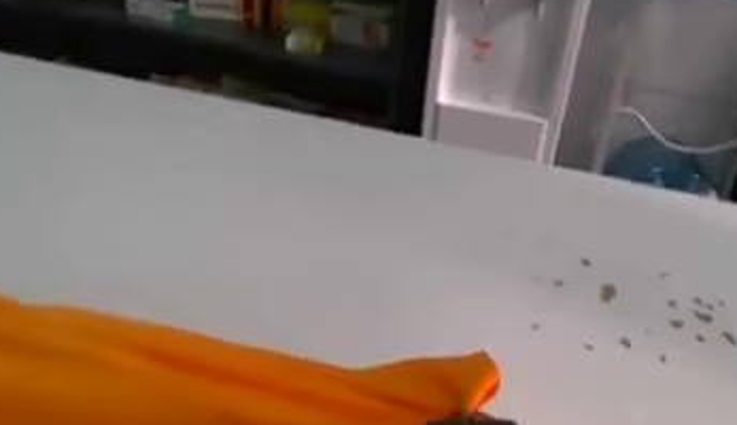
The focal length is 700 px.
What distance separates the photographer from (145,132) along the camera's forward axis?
0.528m

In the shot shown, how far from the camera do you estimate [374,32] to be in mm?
1748

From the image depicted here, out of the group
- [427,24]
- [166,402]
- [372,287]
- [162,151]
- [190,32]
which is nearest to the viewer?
[166,402]

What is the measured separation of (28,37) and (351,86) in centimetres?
113.4

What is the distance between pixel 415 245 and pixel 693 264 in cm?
18.0

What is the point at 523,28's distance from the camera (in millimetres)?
1411

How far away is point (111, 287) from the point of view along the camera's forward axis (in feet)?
1.229

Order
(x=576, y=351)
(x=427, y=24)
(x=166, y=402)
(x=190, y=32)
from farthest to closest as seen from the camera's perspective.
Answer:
(x=190, y=32) > (x=427, y=24) > (x=576, y=351) > (x=166, y=402)

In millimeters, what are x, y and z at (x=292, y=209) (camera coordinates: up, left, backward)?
(1, 47, -452)

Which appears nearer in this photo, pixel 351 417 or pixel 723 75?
pixel 351 417

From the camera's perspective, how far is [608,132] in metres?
1.664

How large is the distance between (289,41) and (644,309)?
1411 mm

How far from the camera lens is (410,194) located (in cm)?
47.8

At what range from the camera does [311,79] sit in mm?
1798

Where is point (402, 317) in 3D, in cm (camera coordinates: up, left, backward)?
(-5.6, -1.9, -36.7)

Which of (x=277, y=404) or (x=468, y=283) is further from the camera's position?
(x=468, y=283)

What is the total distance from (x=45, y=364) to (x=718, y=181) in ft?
5.220

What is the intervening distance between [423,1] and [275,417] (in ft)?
4.549

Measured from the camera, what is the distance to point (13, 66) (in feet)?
2.011

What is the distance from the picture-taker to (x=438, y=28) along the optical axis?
1.435 m

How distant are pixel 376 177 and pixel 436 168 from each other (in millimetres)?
47

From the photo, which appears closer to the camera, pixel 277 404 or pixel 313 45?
pixel 277 404

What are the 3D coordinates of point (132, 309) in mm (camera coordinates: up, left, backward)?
(-49, 118, -360)
